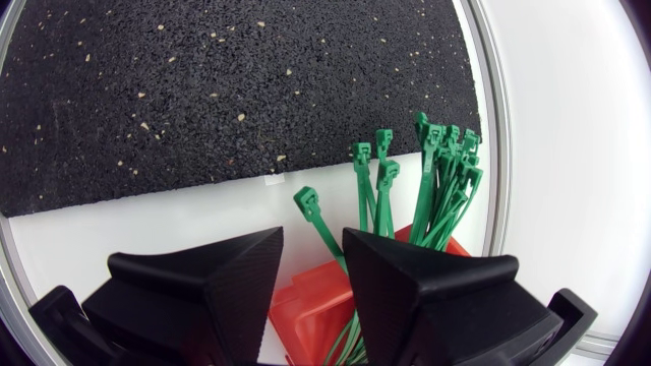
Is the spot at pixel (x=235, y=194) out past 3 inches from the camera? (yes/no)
yes

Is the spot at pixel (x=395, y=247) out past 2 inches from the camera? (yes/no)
yes

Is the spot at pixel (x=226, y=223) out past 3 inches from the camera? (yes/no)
yes

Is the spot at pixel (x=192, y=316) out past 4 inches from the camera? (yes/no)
no

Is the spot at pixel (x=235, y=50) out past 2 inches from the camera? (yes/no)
yes

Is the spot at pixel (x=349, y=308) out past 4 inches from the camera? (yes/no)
yes

